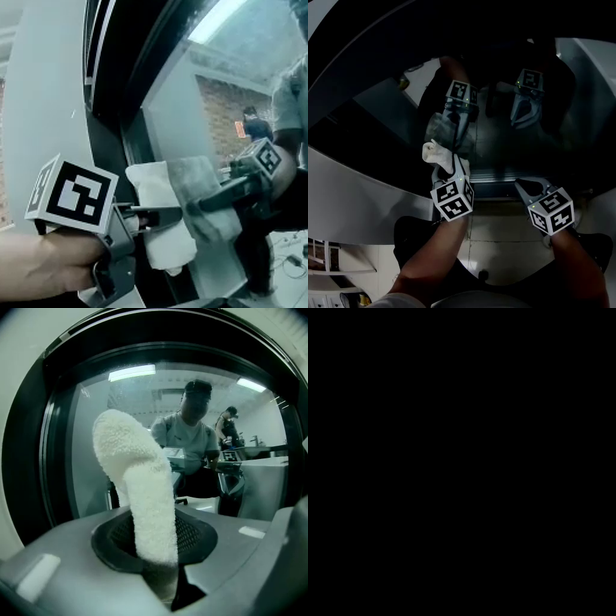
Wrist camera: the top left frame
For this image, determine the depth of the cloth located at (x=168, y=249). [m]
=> 0.23 meters.
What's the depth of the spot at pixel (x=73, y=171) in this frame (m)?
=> 0.19 meters.
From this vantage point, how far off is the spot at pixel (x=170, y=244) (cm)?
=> 23 centimeters.
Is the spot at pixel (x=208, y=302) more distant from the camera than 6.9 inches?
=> No.
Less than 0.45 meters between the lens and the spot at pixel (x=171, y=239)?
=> Yes.
